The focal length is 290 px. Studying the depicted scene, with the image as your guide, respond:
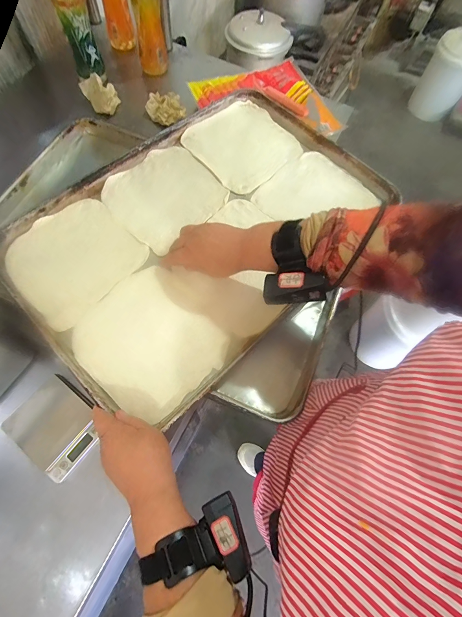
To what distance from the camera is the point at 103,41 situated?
836 millimetres

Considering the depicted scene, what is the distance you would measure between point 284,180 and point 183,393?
0.43 meters

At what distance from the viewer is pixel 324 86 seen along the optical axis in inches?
68.75

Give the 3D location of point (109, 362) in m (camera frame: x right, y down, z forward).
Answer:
(-0.168, 0.076, 0.394)

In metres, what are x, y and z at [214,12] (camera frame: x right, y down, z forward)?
(-0.081, -1.326, 1.395)

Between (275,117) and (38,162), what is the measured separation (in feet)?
1.57

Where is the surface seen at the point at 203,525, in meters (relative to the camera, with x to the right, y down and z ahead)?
(-0.028, 0.218, 0.281)

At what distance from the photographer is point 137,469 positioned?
293 millimetres

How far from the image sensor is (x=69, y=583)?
354mm

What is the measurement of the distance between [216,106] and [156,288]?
0.41 m

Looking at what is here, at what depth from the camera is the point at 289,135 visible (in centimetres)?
61.6

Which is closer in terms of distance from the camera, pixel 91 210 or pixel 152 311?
pixel 152 311

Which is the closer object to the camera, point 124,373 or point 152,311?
point 124,373

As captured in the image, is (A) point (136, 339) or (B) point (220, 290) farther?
(B) point (220, 290)

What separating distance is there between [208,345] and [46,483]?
0.996 ft

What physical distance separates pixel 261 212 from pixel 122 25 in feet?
2.31

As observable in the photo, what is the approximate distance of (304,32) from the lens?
4.680 ft

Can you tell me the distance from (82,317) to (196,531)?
1.018 feet

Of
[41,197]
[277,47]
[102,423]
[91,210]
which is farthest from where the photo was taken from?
[277,47]

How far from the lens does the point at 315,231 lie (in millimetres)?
327

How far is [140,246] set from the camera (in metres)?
0.48

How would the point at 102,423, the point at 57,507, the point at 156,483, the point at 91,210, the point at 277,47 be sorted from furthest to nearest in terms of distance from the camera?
the point at 277,47 → the point at 91,210 → the point at 57,507 → the point at 102,423 → the point at 156,483

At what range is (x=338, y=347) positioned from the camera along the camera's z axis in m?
1.37
